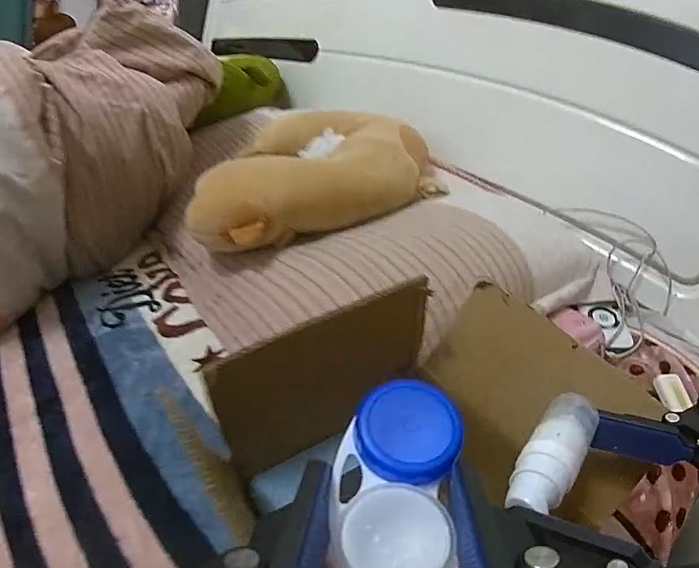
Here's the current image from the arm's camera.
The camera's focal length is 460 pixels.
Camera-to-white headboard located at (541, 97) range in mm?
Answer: 562
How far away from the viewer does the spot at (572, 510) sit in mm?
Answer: 198
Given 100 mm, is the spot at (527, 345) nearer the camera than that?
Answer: no
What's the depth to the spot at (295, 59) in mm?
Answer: 935
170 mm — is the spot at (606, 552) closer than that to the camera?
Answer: yes
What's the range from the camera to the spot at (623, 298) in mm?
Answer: 502
